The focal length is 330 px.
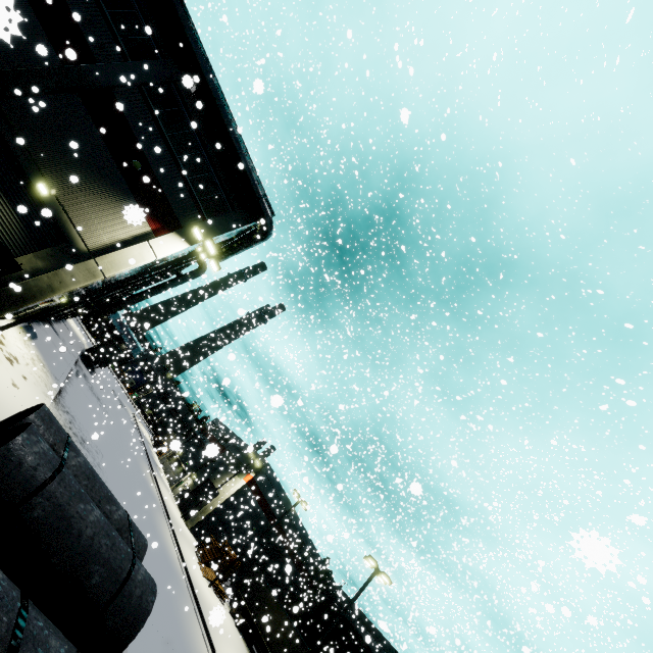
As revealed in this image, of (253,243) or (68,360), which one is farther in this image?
(68,360)

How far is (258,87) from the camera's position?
4547 mm

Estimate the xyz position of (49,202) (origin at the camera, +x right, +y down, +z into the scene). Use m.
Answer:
(-12.43, -5.56, 14.65)

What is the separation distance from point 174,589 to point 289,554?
2999 centimetres

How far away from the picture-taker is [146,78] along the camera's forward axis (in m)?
16.5

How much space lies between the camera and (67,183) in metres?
15.0

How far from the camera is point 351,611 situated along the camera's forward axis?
41531mm

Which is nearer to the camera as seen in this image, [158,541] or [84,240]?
[84,240]

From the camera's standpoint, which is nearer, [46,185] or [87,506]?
[87,506]

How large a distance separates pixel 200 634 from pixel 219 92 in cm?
3038

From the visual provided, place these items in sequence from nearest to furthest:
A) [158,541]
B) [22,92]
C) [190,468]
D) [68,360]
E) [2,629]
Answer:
[2,629] < [22,92] < [158,541] < [68,360] < [190,468]

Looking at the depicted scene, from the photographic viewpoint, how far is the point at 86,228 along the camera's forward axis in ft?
50.6

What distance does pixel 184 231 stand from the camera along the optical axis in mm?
17656

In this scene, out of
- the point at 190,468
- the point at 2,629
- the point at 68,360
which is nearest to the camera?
the point at 2,629

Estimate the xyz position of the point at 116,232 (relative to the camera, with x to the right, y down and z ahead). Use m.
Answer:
(-10.35, -4.66, 16.11)

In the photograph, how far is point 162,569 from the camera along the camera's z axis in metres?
18.5

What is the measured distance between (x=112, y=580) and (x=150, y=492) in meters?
32.5

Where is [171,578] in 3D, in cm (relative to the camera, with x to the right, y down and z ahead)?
(-915, 1489, 1933)

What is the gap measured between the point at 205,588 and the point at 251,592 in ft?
38.0

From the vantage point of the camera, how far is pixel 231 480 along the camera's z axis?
137 feet

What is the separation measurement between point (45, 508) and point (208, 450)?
1450 mm

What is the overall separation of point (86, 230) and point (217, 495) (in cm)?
3529

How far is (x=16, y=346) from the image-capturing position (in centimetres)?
1667
